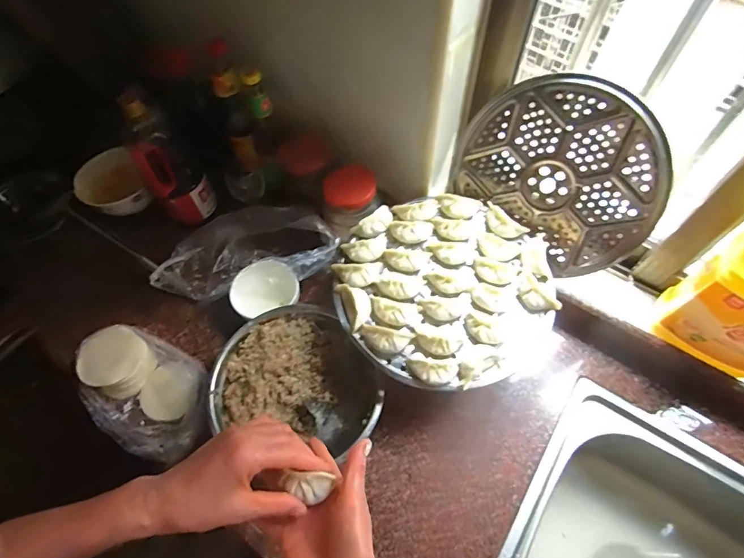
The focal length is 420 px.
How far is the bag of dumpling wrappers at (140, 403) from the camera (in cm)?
62.2
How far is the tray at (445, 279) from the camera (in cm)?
59.2
